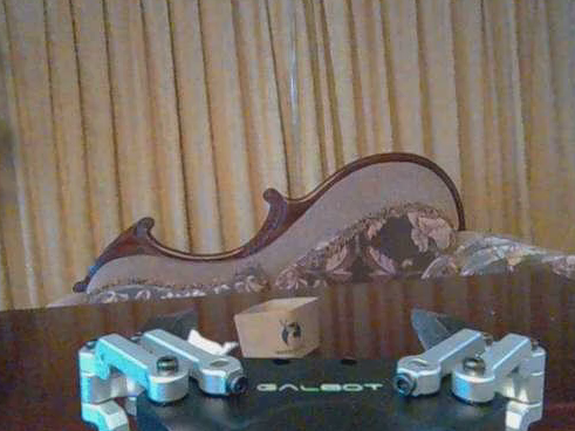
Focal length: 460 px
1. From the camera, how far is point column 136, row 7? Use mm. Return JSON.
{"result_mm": 2442}
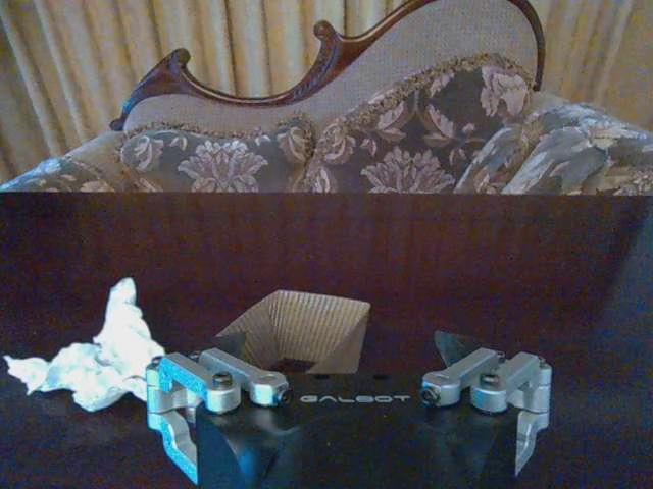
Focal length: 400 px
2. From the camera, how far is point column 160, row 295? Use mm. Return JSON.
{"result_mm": 341}
